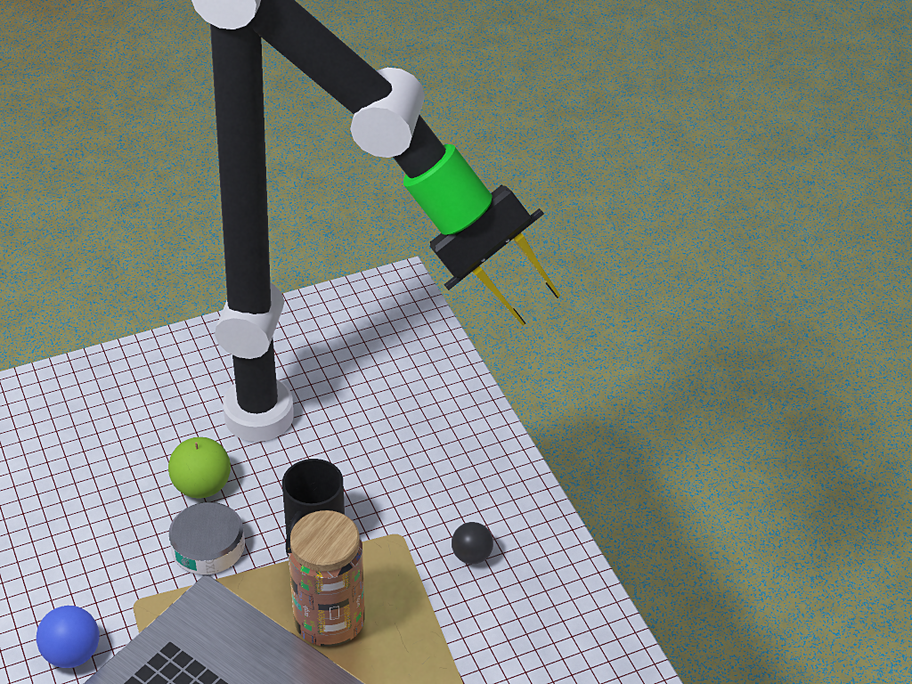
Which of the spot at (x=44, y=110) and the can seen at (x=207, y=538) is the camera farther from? the spot at (x=44, y=110)
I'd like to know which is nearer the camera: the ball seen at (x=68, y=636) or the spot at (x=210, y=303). the ball seen at (x=68, y=636)
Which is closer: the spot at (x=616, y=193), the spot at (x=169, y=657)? the spot at (x=169, y=657)
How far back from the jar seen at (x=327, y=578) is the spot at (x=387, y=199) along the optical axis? 6.1 feet
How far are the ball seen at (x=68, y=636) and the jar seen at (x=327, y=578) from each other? 0.9 feet
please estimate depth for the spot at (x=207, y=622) 6.1 feet
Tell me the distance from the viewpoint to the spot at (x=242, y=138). 5.7 feet
